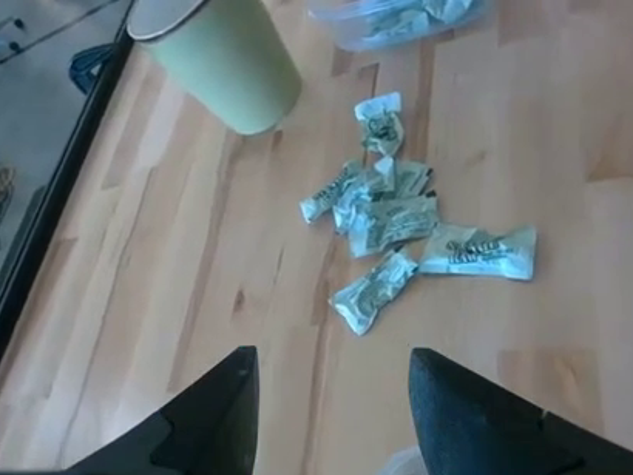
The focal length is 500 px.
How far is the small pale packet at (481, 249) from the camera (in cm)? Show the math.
True size ≈ 5.6 cm
Edge pixels: (426, 245), (532, 254)
Apparent size = √((532 - 426)² + (254 - 245)²) = 106 px
Depth = focal length × true size / apparent size = 500 × 5.6 / 106 = 26.4 cm
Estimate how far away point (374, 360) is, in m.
0.279
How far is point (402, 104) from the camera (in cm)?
35.5
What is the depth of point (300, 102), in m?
0.416
